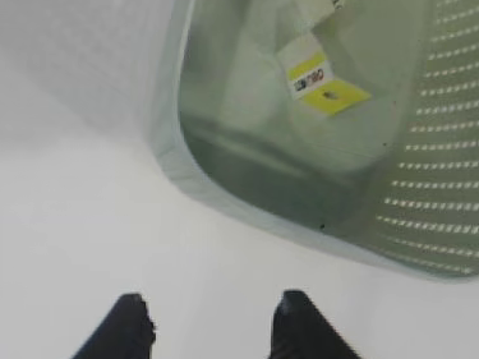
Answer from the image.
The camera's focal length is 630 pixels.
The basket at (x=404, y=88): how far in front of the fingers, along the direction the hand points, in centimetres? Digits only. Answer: 21.1
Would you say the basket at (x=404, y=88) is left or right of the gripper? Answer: right
